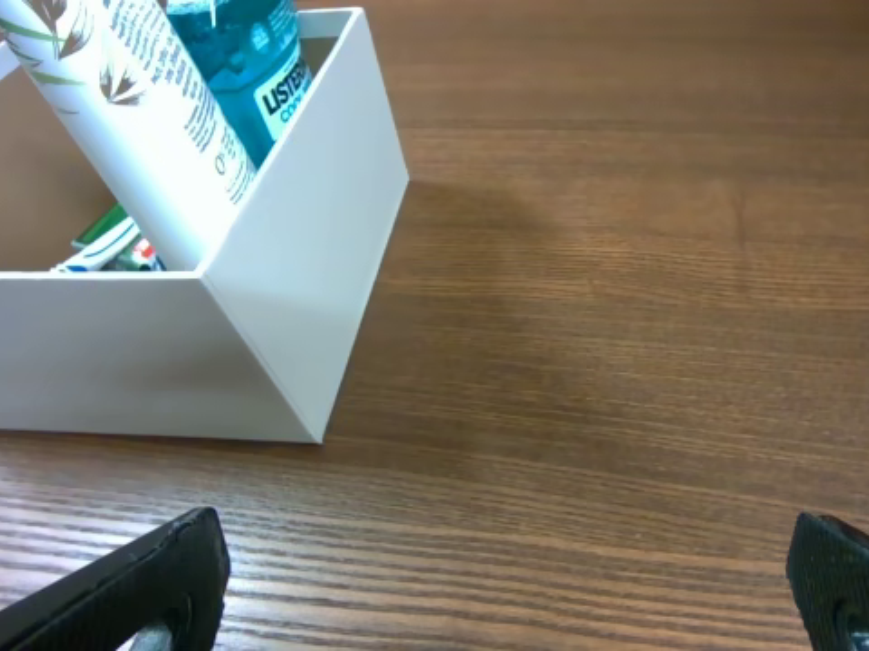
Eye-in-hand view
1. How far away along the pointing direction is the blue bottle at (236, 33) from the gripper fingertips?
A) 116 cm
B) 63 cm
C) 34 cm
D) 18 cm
D)
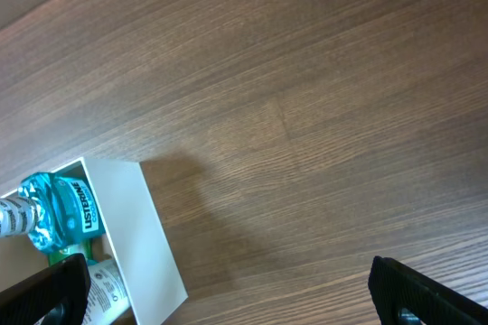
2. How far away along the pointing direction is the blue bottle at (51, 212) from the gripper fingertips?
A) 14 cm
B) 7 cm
A)
